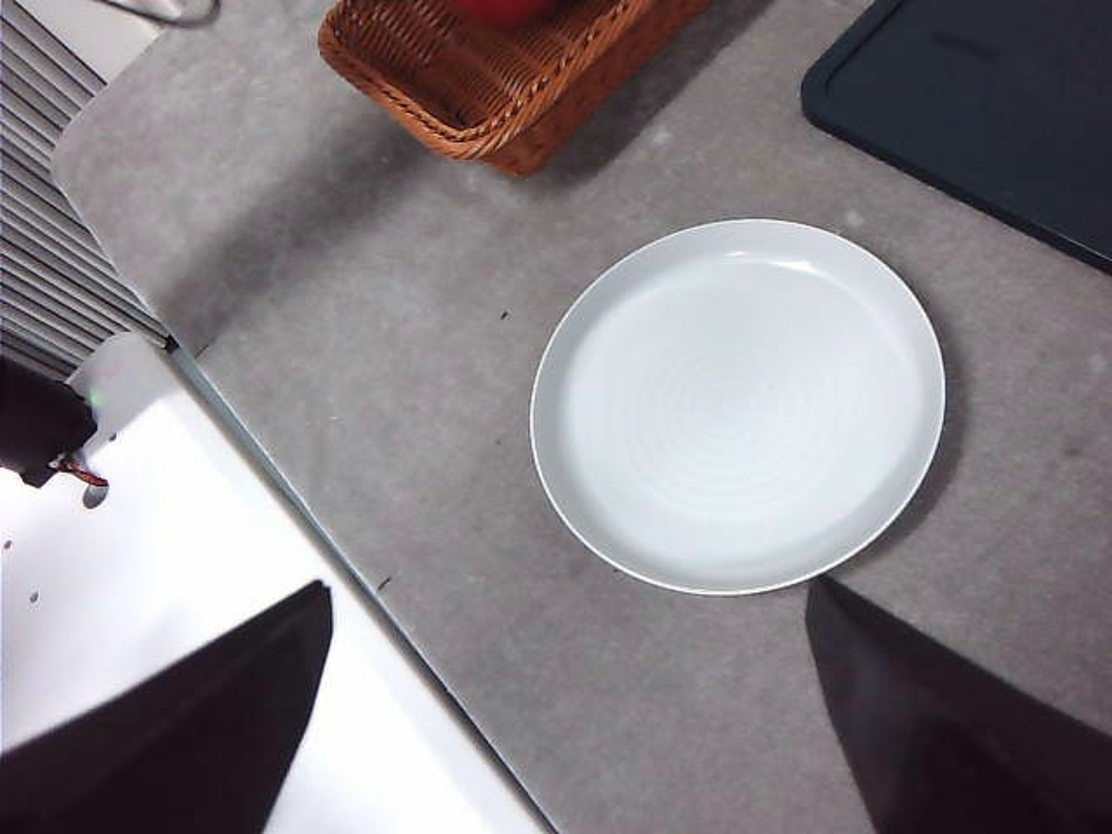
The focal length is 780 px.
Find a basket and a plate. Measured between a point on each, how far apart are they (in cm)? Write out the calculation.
Basket: at (454, 103), depth ≈ 51.0 cm
Plate: at (739, 390), depth ≈ 37.2 cm
Offset across the image ≈ 24.6 cm
Depth offset = 51.0 − 37.2 = 13.8 cm
Distance = √(offset across the image² + depth offset²) = √(24.6² + 13.8²) = 28.2 cm
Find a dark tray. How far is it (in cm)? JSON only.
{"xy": [982, 96], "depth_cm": 38.6}
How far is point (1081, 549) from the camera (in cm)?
30.1
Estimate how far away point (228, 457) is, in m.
0.47
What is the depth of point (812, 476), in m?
0.34
